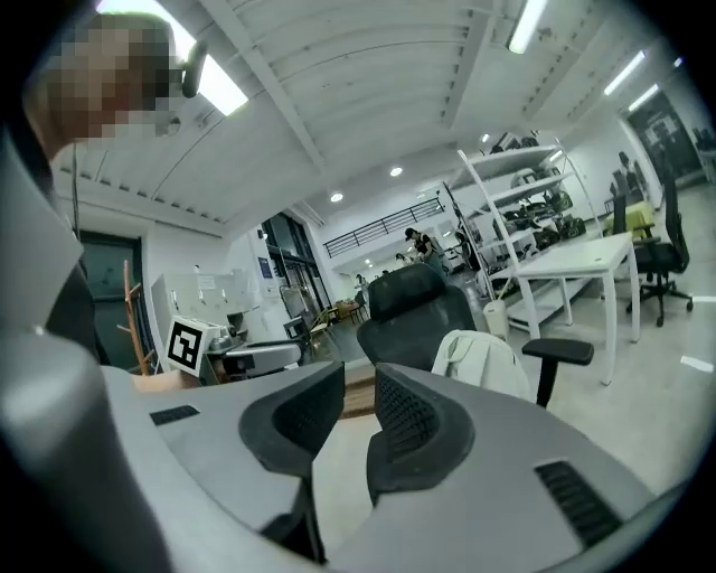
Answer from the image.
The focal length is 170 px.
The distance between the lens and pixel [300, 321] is 3.36 meters.
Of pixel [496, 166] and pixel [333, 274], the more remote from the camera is pixel [333, 274].
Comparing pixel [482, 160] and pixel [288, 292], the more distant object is pixel [288, 292].
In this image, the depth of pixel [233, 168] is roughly 1.48 meters.
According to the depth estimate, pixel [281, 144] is 1.51 meters from the camera.
